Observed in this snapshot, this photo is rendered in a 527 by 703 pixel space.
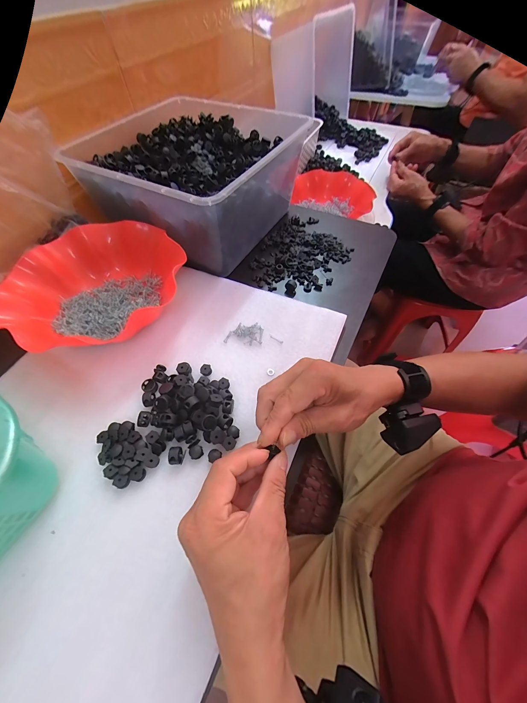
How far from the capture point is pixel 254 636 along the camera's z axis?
0.526ft

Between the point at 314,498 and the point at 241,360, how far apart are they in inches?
12.25

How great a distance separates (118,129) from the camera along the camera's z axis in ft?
1.418

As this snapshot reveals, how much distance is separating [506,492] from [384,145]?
3.837 feet

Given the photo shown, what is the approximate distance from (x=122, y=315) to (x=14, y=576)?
10.88 inches

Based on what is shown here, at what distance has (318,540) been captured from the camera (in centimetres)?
41.9

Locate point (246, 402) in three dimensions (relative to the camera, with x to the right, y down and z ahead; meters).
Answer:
(-0.020, 0.060, 0.309)

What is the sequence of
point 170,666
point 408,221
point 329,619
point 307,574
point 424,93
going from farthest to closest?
1. point 424,93
2. point 408,221
3. point 307,574
4. point 329,619
5. point 170,666

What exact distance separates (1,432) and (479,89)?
6.166 ft

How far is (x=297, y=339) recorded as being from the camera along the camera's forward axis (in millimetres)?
350

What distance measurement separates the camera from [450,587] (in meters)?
0.219

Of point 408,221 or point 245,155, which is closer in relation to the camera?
point 245,155

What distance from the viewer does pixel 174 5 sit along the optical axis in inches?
17.74

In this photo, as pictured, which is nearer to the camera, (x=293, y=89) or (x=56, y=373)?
(x=56, y=373)

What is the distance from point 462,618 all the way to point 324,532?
0.887ft

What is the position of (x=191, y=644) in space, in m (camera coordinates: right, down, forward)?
(-0.056, 0.228, 0.203)

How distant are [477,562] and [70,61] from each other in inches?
29.74

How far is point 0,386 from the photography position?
1.063ft

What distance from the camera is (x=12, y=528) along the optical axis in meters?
0.217

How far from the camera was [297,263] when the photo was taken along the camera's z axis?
44.0 centimetres

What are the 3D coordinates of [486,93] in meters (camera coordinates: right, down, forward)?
(0.893, -1.032, 1.044)

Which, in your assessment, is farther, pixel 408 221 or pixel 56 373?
pixel 408 221

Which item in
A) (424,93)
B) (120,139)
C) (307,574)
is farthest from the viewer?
(424,93)
